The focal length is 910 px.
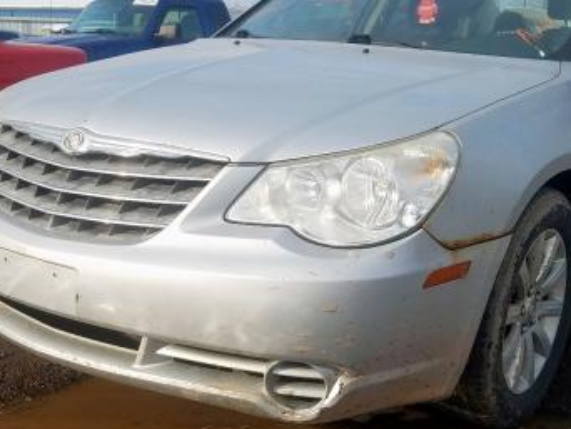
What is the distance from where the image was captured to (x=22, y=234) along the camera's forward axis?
101 inches

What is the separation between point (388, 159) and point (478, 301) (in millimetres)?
461

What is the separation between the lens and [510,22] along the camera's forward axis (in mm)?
3515

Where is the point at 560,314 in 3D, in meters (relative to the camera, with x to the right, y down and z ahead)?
(0.93, 0.34, 3.04)

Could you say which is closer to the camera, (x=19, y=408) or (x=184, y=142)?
(x=184, y=142)

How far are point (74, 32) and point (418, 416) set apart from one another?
25.4 ft

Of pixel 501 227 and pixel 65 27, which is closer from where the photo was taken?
pixel 501 227

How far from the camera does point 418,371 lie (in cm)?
235

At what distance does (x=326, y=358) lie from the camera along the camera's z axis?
2217 millimetres

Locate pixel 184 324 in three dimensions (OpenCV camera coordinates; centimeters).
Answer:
(-25, 27, 225)

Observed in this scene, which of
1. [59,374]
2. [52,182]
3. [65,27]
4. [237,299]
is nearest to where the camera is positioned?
[237,299]

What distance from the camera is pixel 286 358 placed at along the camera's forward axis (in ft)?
7.29

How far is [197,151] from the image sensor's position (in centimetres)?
240

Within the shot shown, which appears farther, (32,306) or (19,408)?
(19,408)

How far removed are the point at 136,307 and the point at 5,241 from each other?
0.51 m

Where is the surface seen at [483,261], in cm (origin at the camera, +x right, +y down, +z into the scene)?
(53, 13, 243)

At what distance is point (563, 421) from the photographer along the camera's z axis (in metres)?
2.97

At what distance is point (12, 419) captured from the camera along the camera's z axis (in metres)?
2.93

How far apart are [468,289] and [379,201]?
35 centimetres

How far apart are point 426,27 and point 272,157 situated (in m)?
1.54

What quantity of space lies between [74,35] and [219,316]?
770cm

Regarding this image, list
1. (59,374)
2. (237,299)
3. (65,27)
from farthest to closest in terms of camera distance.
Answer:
(65,27), (59,374), (237,299)

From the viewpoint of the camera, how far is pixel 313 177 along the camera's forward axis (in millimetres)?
2352
